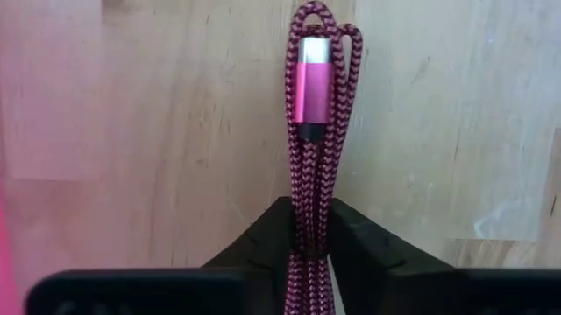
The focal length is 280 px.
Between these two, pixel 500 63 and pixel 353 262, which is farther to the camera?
pixel 500 63

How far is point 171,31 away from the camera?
8.7 cm

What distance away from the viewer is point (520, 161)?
0.339ft

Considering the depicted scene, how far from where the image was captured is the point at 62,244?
92 mm

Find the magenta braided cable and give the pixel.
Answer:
(312, 166)

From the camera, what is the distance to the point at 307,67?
0.256ft

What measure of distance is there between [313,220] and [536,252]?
9.3 cm

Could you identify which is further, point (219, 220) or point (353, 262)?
point (219, 220)

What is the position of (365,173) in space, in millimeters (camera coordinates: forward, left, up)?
(98, -28, -5)

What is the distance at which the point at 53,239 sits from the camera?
91 mm

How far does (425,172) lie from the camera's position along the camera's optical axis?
10.0 cm

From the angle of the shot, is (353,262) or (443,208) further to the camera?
(443,208)

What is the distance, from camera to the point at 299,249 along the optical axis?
0.088 metres

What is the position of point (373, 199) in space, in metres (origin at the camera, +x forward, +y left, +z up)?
(0.100, -0.032, -0.014)

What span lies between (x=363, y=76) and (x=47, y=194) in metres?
0.109

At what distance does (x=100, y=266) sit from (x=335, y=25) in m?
0.105

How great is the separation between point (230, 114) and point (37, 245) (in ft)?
0.249

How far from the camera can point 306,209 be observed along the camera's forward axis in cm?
8.5
